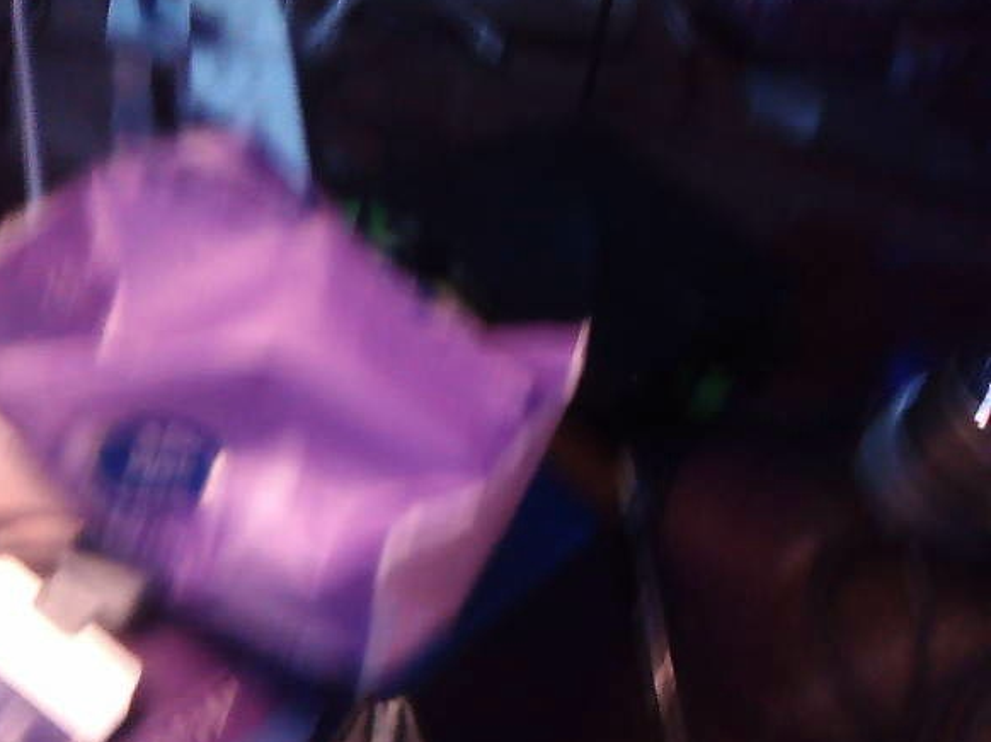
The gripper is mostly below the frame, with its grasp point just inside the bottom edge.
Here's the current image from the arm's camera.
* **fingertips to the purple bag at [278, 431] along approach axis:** 87 mm
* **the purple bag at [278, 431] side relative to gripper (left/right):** left
